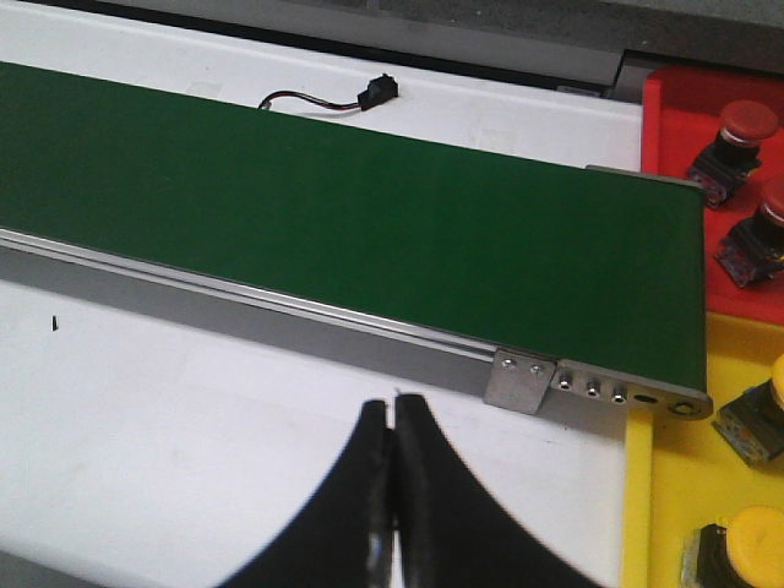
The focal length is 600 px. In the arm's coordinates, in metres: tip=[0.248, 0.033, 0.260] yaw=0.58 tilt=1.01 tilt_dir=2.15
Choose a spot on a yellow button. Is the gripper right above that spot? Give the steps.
Yellow button: at (755, 532)
Where the gripper would land: below the image
Error right in the image ≈ 0.156 m
Error up in the image ≈ 0.028 m
Image right, in the arm's axes = (cos(yaw), sin(yaw)) = (cos(0.58), sin(0.58)) = (0.836, 0.548)
Image up, in the arm's axes = (-sin(yaw), cos(yaw)) = (-0.548, 0.836)
Move = error right × image right + error up × image up = 0.156 × (0.836, 0.548) + 0.028 × (-0.548, 0.836) = (0.115, 0.109) m
Target = tip + move = (0.248, 0.033) + (0.115, 0.109) = (0.363, 0.142) m
Length of the move = √(0.115² + 0.109²) = 0.158 m
Lined up (within 0.02 m)? 0.158 ≥ 0.02, so no
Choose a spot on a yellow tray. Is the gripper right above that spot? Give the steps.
Yellow tray: at (687, 480)
Where the gripper would land: below the image
Error right in the image ≈ 0.167 m
Error up in the image ≈ 0.077 m
Image right, in the arm's axes = (cos(yaw), sin(yaw)) = (cos(0.58), sin(0.58)) = (0.836, 0.548)
Image up, in the arm's axes = (-sin(yaw), cos(yaw)) = (-0.548, 0.836)
Move = error right × image right + error up × image up = 0.167 × (0.836, 0.548) + 0.077 × (-0.548, 0.836) = (0.097, 0.156) m
Target = tip + move = (0.248, 0.033) + (0.097, 0.156) = (0.345, 0.189) m
Length of the move = √(0.097² + 0.156²) = 0.184 m
Lined up (within 0.02 m)? 0.184 ≥ 0.02, so no
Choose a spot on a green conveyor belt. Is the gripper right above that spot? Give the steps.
Green conveyor belt: at (510, 251)
Where the gripper would land: below the image
Error right in the image ≈ 0.070 m
Error up in the image ≈ 0.193 m
Image right, in the arm's axes = (cos(yaw), sin(yaw)) = (cos(0.58), sin(0.58)) = (0.836, 0.548)
Image up, in the arm's axes = (-sin(yaw), cos(yaw)) = (-0.548, 0.836)
Move = error right × image right + error up × image up = 0.070 × (0.836, 0.548) + 0.193 × (-0.548, 0.836) = (-0.047, 0.200) m
Target = tip + move = (0.248, 0.033) + (-0.047, 0.200) = (0.201, 0.233) m
Length of the move = √((-0.047)² + 0.200²) = 0.205 m
Lined up (within 0.02 m)? 0.205 ≥ 0.02, so no
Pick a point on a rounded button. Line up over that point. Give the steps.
Rounded button: at (747, 119)
Where the gripper would land: below the image
Error right in the image ≈ 0.246 m
Error up in the image ≈ 0.298 m
Image right, in the arm's axes = (cos(yaw), sin(yaw)) = (cos(0.58), sin(0.58)) = (0.836, 0.548)
Image up, in the arm's axes = (-sin(yaw), cos(yaw)) = (-0.548, 0.836)
Move = error right × image right + error up × image up = 0.246 × (0.836, 0.548) + 0.298 × (-0.548, 0.836) = (0.042, 0.384) m
Target = tip + move = (0.248, 0.033) + (0.042, 0.384) = (0.290, 0.417) m
Length of the move = √(0.042² + 0.384²) = 0.386 m
Lined up before the move (within 0.02 m)? 0.386 ≥ 0.02, so no
